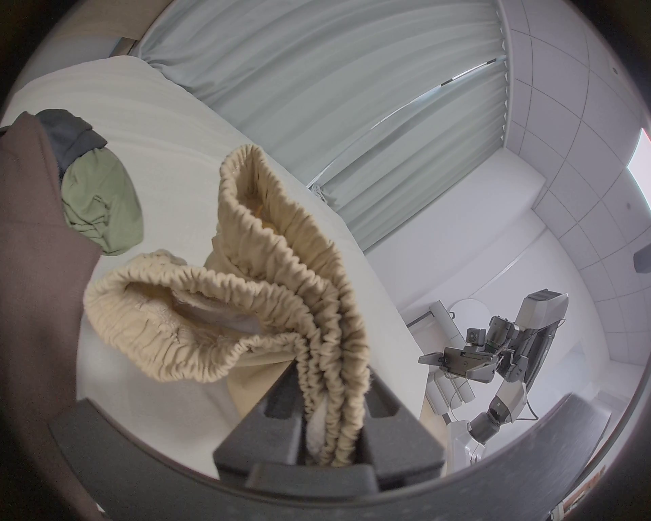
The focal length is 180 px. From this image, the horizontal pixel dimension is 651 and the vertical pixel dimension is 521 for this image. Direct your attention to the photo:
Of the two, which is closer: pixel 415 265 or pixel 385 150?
pixel 385 150

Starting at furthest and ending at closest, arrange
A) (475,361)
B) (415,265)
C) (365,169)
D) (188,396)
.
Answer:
1. (415,265)
2. (365,169)
3. (475,361)
4. (188,396)

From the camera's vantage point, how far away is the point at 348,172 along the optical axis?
133.2 centimetres

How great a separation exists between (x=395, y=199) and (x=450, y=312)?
5.764 feet

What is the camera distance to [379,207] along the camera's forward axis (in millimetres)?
1762

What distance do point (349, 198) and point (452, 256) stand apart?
1375mm

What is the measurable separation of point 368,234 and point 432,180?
96.6 centimetres

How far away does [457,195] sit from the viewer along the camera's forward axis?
181.8cm

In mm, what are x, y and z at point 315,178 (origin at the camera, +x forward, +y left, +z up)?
(1292, 76, 636)

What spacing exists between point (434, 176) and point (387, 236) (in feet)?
3.064

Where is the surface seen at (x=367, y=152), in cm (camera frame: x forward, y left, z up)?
(123.5, -33.4, 85.5)

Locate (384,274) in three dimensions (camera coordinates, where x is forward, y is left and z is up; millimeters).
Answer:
(2147, -741, -176)

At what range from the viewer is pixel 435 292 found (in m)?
2.226

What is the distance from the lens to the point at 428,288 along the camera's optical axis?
2.116 meters

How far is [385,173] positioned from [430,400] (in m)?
2.670

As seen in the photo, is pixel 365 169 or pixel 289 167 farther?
pixel 365 169

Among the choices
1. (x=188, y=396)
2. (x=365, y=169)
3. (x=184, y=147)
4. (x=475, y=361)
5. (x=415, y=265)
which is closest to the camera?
(x=188, y=396)

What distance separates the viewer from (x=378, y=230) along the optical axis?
6.697 ft

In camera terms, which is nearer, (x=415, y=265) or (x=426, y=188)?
(x=426, y=188)

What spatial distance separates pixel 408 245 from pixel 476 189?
3.910 feet

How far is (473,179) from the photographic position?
173.0cm

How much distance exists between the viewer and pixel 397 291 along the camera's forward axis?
202.9 centimetres

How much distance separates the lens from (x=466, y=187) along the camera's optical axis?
1.771 m
